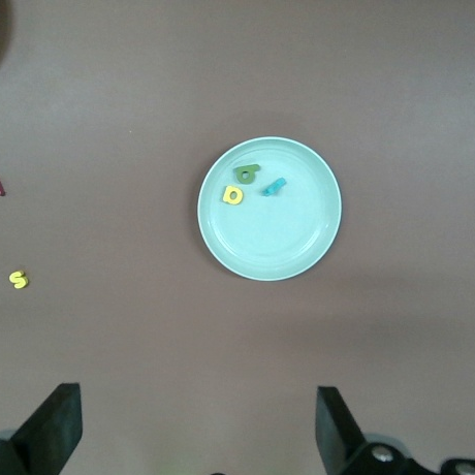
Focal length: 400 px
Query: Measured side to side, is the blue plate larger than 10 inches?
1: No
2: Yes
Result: 1: No
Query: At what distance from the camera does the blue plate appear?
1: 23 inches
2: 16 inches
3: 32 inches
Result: 1: 23 inches
